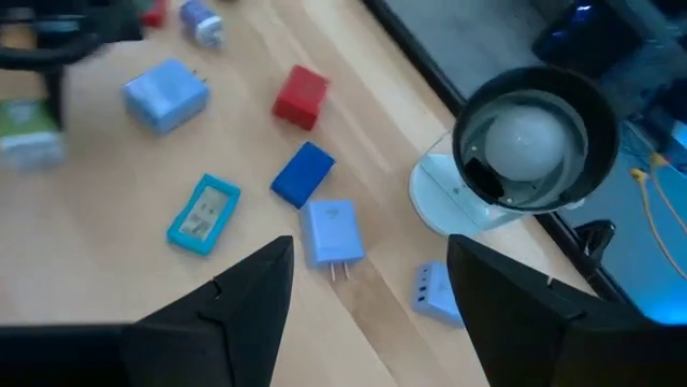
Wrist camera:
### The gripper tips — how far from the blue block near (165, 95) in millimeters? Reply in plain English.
Measured at the fingertips, my distance to the blue block near (165, 95) is 268 mm.

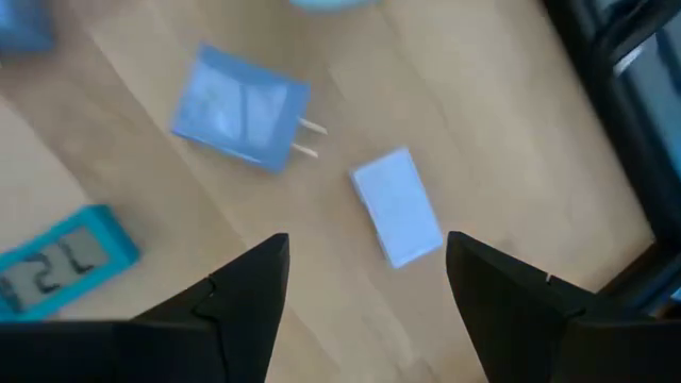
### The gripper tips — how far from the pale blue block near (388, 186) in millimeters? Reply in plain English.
Measured at the fingertips, my distance to the pale blue block near (388, 186) is 89 mm.

